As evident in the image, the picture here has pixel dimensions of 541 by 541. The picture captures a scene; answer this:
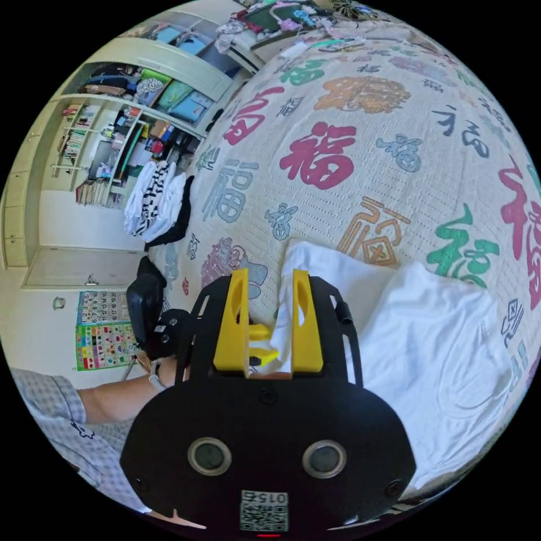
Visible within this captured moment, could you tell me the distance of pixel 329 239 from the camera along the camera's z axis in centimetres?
19.8

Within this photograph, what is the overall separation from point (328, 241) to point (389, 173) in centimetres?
12.8

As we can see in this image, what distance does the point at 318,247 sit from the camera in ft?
0.67

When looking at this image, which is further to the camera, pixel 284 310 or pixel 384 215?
pixel 284 310

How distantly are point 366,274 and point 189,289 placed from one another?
427 millimetres

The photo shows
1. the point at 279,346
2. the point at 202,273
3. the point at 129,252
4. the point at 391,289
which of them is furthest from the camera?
the point at 129,252

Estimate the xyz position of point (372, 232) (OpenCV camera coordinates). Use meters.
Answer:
(0.124, -0.050, 0.165)

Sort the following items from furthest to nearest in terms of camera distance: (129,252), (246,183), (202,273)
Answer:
(129,252) > (202,273) > (246,183)

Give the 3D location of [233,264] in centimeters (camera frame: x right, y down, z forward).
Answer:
(-7.1, -1.9, 30.3)

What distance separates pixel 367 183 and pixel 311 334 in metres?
0.21

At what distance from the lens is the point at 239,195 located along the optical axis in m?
0.31

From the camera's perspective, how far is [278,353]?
221 millimetres

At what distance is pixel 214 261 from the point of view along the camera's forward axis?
34.2cm

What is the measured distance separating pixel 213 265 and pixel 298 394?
1.094ft

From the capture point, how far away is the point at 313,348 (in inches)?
2.56

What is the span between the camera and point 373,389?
0.14 meters

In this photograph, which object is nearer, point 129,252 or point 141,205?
point 141,205

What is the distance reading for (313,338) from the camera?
69 mm

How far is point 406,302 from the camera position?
138 millimetres

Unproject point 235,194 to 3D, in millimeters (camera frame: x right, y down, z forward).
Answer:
(-72, -171, 313)

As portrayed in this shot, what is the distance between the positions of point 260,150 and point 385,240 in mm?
300

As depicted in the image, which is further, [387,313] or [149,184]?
[149,184]

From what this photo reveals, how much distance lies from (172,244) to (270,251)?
1.483 ft
